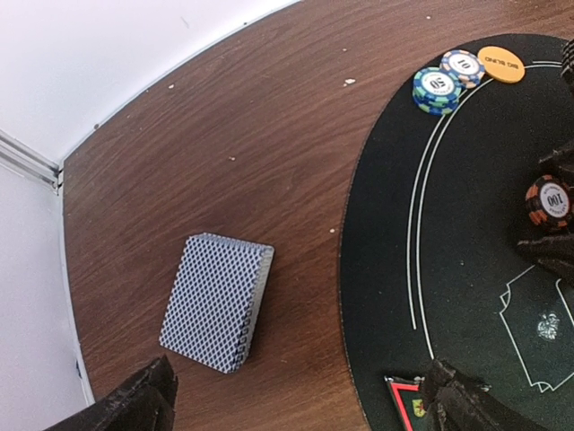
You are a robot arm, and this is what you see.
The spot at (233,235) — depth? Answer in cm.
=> It's about 23.1 centimeters away.
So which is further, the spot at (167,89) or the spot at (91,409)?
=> The spot at (167,89).
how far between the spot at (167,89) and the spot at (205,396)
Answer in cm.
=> Somewhere around 33.2 centimeters.
